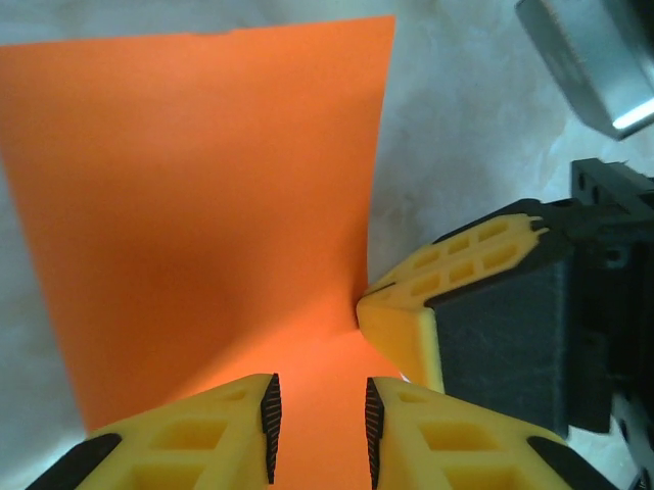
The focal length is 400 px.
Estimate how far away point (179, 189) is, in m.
0.110
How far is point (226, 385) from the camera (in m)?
0.083
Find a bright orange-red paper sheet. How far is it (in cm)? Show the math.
Position in the image: (189, 170)
Edges: (33, 256), (365, 253)
Apparent span = √((365 − 33)² + (256 − 253)²) = 332 px
Physical span ≈ 10.0 cm
Depth = focal length × physical span ÷ apparent span = 400 × 10.0 ÷ 332 = 12.0 cm
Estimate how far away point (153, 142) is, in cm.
10.5
